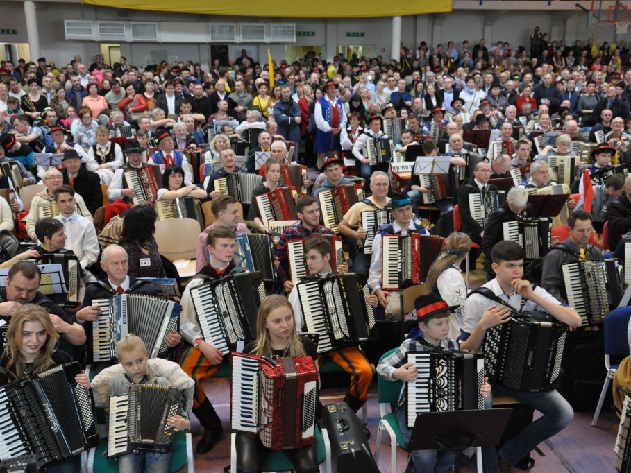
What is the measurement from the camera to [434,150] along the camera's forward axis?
9431 mm

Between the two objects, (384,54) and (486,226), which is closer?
(486,226)

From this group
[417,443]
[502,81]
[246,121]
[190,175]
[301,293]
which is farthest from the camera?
[502,81]

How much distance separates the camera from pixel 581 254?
5476 mm

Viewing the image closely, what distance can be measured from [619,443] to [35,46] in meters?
19.7

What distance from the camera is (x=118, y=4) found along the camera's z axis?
64.2 ft

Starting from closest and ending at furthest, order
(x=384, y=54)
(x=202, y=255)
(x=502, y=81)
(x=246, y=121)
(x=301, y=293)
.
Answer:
(x=301, y=293) → (x=202, y=255) → (x=246, y=121) → (x=502, y=81) → (x=384, y=54)

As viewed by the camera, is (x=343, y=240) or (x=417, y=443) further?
(x=343, y=240)

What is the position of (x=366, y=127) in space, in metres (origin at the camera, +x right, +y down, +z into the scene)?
(0.94, -1.99, 11.39)

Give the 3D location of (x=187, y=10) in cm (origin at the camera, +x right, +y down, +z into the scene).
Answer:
(-414, -736, 2031)

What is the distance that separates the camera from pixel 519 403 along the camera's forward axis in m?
4.39

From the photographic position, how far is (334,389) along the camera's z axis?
5.50 meters

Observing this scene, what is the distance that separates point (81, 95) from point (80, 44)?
7.58 meters

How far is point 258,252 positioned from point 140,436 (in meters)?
2.66

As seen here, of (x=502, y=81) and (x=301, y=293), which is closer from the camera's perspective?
(x=301, y=293)

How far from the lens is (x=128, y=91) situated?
545 inches

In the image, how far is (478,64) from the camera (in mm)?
19912

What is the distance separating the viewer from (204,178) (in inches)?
361

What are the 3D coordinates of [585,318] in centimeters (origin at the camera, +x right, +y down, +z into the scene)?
(227, 69, 519)

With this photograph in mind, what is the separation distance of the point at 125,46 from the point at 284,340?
20.6m

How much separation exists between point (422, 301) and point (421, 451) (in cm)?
95

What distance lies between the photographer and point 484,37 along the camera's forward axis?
24653 millimetres

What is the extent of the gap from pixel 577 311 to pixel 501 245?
1.27 metres
